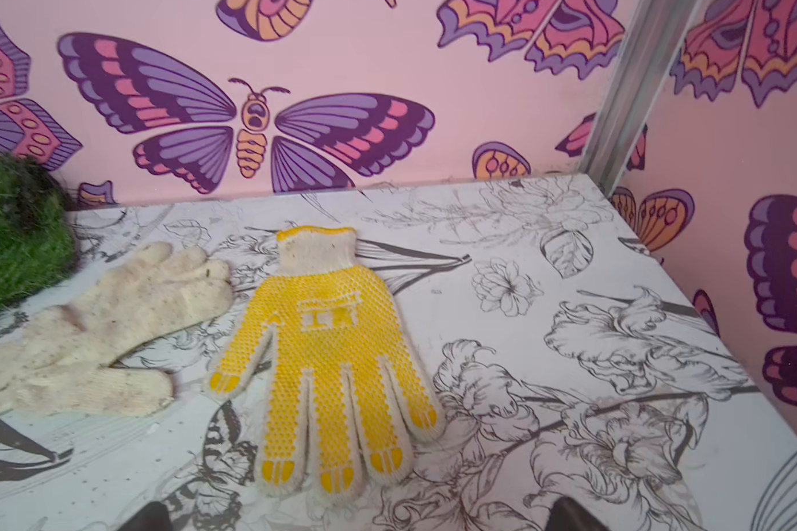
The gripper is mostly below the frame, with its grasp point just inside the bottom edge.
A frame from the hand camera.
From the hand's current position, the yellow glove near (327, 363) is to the left.
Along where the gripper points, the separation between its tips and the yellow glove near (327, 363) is 0.173 m.
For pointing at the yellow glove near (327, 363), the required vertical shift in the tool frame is down.
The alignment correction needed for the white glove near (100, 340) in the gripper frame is 0.205 m left and 0.074 m down.
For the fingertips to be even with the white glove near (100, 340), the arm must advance 0.197 m.
